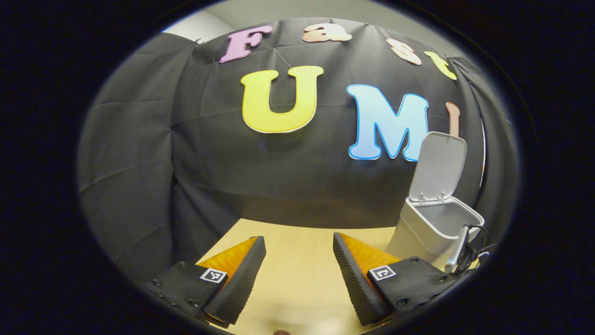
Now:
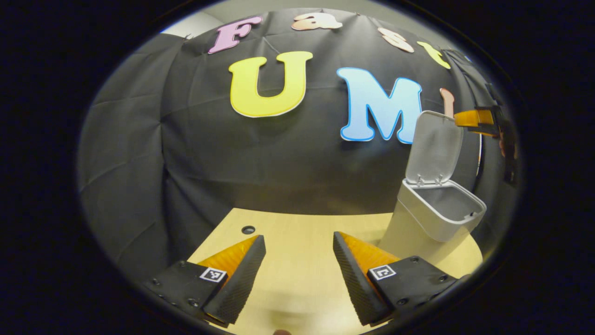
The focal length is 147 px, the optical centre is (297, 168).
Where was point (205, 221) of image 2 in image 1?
[212, 230]
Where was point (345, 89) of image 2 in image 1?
[354, 106]
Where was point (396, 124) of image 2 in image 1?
[402, 142]
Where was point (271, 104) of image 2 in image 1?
[282, 120]
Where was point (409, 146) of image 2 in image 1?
[414, 164]
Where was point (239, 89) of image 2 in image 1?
[251, 103]
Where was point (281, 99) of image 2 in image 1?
[293, 116]
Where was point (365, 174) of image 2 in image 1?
[370, 190]
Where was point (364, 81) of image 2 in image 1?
[373, 99]
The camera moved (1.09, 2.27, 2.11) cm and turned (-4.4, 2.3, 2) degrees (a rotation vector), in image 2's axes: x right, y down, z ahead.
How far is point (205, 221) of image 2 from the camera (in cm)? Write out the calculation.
In image 1: (212, 230)
Lens distortion: too large to triangulate
Depth ≈ 69.7 cm
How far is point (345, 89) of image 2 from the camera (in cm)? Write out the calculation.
In image 1: (354, 106)
Lens distortion: too large to triangulate
Depth ≈ 45.1 cm
